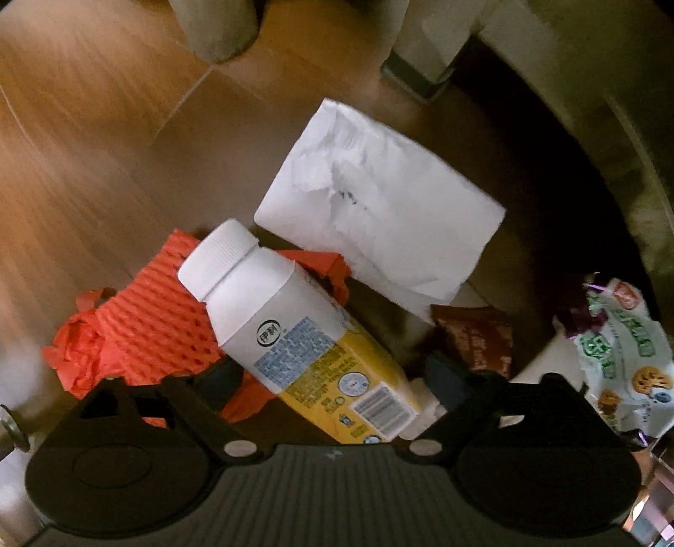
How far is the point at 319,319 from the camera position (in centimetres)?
12.6

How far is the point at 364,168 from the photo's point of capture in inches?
6.24

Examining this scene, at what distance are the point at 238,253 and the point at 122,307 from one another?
0.077 m

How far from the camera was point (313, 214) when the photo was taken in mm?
164

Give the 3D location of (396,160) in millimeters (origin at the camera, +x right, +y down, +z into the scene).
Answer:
(34, -63, 157)

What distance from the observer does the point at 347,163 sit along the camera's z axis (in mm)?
158

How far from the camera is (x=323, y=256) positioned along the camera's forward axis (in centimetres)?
15.5

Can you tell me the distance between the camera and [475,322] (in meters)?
0.162

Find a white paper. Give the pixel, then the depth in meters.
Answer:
(379, 206), 0.162 meters

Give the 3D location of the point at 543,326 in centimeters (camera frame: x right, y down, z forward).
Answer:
(14.1, 3.2, 17.5)

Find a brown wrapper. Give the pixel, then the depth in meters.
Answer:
(475, 337), 0.153 meters

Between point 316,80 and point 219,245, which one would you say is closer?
point 219,245

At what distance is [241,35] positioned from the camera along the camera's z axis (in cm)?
14.2

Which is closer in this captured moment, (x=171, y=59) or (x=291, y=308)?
(x=291, y=308)

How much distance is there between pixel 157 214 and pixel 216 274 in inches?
3.42

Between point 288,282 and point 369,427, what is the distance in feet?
0.250

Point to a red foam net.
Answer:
(147,328)

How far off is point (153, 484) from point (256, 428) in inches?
6.25

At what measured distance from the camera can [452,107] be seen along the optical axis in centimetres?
15.2
